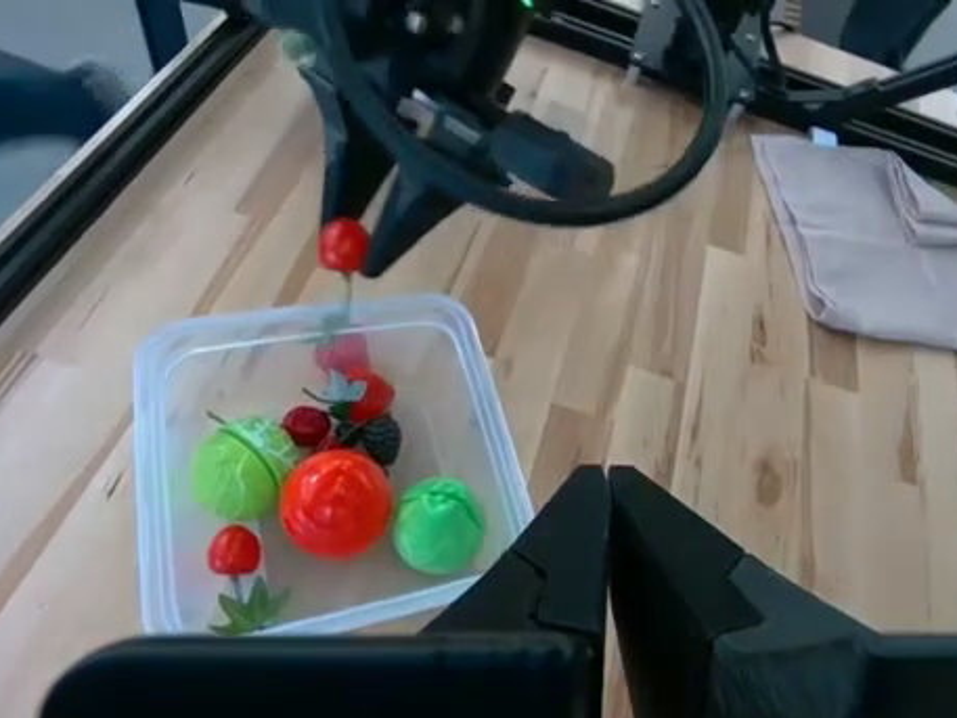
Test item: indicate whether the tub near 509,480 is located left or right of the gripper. left
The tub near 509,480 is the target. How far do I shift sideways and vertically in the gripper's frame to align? left by 0.038m; down by 0.133m
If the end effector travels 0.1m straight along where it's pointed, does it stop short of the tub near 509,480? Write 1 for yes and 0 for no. 1
